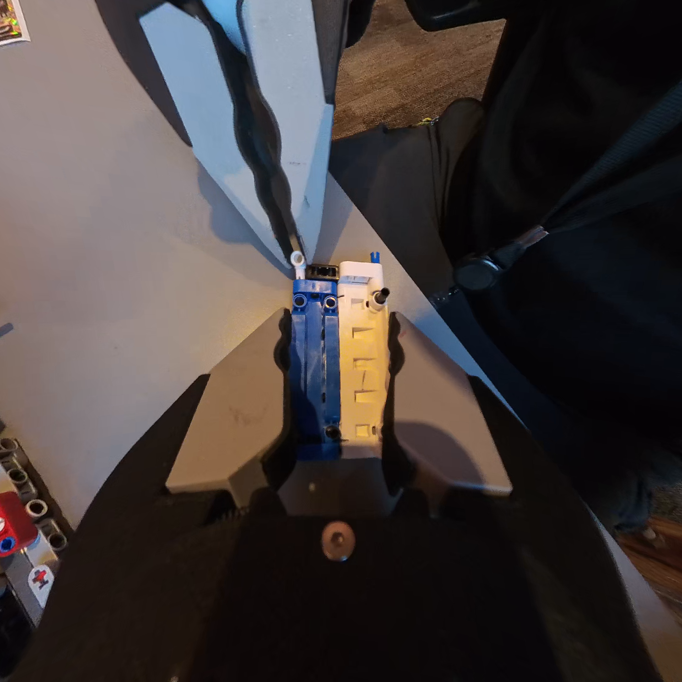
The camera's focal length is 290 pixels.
Q: Depth to the printed sheet at x=11, y=22, please. Report lengths in cm.
A: About 18.9 cm.
Q: Find how much deeper the grey table at x=92, y=258 is than pixel x=270, y=39 in this image. Report lengths in cm.
A: It's 5.2 cm deeper.
Q: I need the actual distance from the printed sheet at x=11, y=22 to the pin at x=298, y=263, not the on-screen one. Report lengths in cm.
A: Around 26.2 cm.
Q: Is pixel x=613, y=604 more than 10 cm from where the picture was taken?
A: No
Q: For the log: distance between the grey table at x=92, y=258 and pixel x=302, y=438? Report lengths in cm.
A: It's about 14.8 cm.
Q: How far does the pin at x=298, y=263 lie from the point of view of this shot? Report lengths in cm.
A: I'd estimate 14.8 cm.
